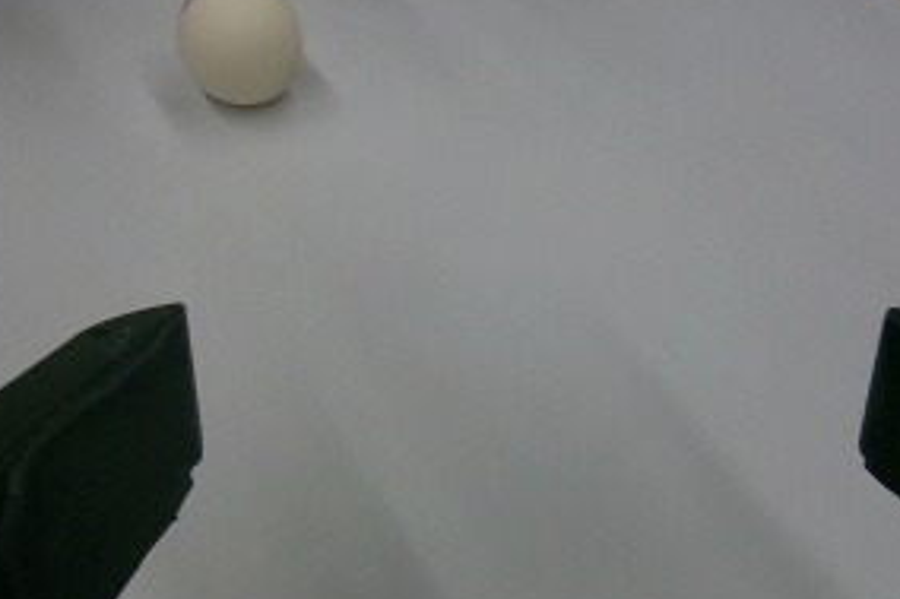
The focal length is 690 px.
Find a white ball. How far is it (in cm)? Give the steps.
Pixel: (242, 42)
Edges: (179, 41), (299, 41)
Size in pixels = 299 - 179 = 120 px
Physical size ≈ 3.7 cm
Distance = focal length × physical size / size in pixels = 690 × 3.7 / 120 = 21.3 cm
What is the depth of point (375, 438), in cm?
17.4
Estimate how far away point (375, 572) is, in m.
0.156
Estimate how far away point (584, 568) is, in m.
0.164
